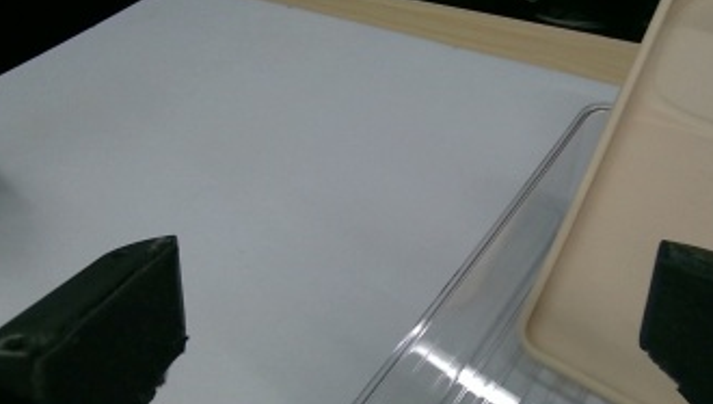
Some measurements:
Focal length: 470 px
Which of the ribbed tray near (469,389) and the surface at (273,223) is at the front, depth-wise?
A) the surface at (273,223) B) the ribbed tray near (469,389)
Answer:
B)
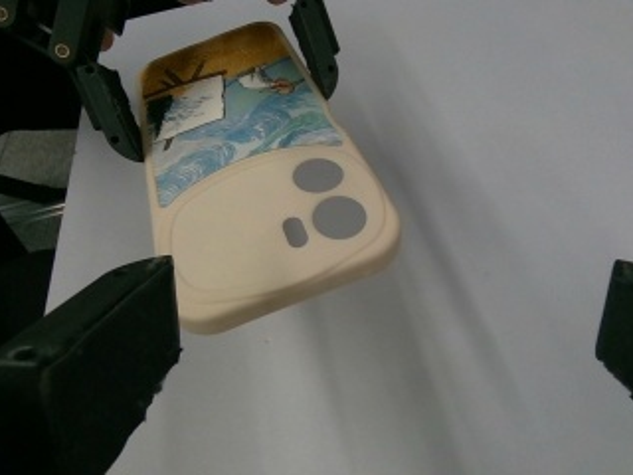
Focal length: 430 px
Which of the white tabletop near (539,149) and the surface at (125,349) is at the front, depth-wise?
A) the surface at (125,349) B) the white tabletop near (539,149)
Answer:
A)
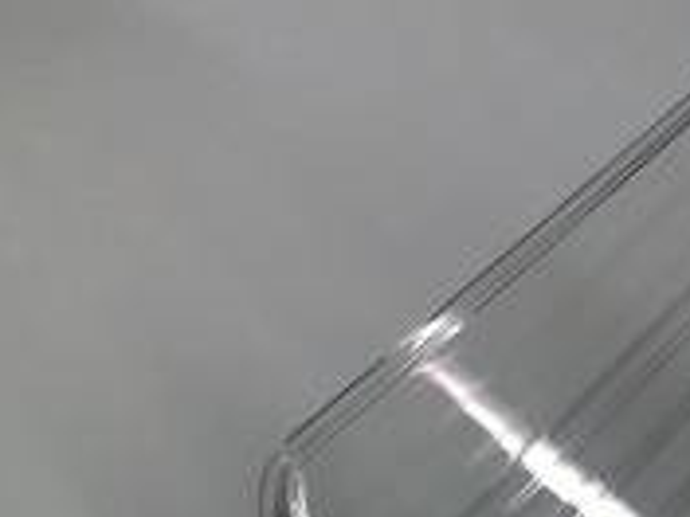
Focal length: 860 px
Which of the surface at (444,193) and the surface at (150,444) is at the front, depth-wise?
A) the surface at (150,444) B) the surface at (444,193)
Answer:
A)
